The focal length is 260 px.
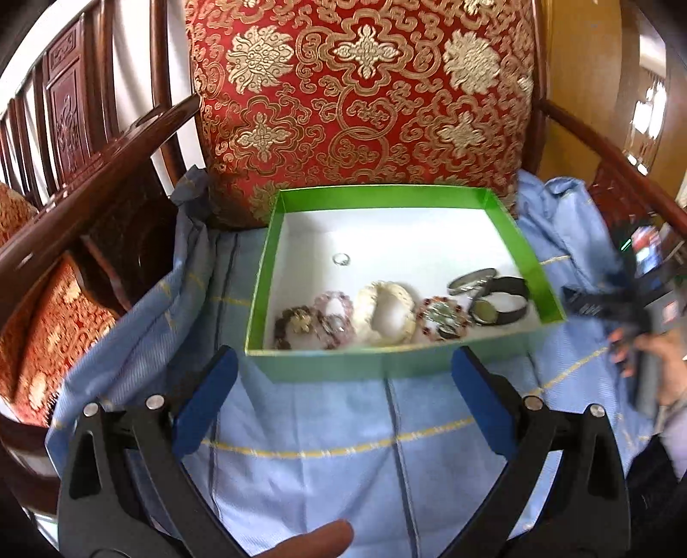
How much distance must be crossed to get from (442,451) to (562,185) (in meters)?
0.475

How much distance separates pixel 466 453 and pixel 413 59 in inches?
14.53

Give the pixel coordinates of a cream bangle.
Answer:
(388,314)

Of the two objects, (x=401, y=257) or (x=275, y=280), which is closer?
(x=275, y=280)

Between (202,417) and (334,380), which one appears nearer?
(202,417)

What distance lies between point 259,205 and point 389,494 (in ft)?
1.107

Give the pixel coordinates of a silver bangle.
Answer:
[470,279]

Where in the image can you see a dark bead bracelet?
(296,321)

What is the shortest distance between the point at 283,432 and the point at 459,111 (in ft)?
1.186

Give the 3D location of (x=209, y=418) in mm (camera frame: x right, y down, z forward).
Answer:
(-47, 51, 75)

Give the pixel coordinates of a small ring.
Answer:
(342, 259)

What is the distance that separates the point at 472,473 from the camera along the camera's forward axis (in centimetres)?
15.7

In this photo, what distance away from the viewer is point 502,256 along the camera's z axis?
0.278 m

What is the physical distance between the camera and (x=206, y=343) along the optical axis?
0.238 m

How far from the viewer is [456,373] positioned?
10.3 cm

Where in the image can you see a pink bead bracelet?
(335, 311)

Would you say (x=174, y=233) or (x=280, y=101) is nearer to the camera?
(x=280, y=101)

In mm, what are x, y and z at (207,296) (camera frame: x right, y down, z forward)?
(-156, 26, 273)

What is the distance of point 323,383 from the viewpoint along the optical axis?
0.224 meters

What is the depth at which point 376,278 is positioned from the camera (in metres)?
0.296

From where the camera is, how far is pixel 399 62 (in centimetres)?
19.3

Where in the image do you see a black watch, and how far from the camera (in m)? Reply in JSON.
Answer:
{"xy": [498, 302], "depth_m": 0.266}

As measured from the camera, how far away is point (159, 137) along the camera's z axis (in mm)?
214
